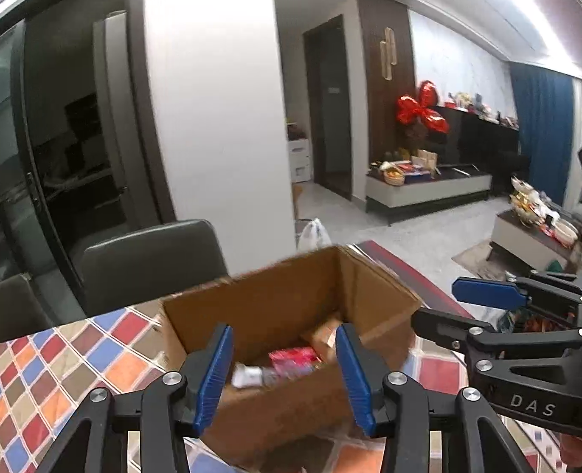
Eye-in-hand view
How far does the spot at pixel [429, 181] sit from the spot at pixel [149, 214] (inches)? Round it.
=> approx. 91 inches
What is the distance between the spot at pixel [264, 470] and the spot at pixel [108, 141], measured point to point (inches)? Round it.
=> approx. 59 inches
What depth would a depth sensor at the camera report for the spot at pixel [195, 159] (inches)? Round it.
=> approx. 43 inches
Which is farther away in this picture, the spot at pixel [264, 470] or the spot at pixel [108, 141]?
=> the spot at pixel [108, 141]
Is the spot at pixel [257, 50] at less than 25 inches from the camera?
=> no
Give me the range from the camera to the spot at pixel [382, 133]. In inches, please. Round it.
=> approx. 89 inches
What's the depth to the spot at pixel [149, 214] (inches)? Round it.
=> approx. 49 inches
How far is the spot at pixel [429, 181] from where the picture was taken (inches)? Round it.
=> approx. 87 inches
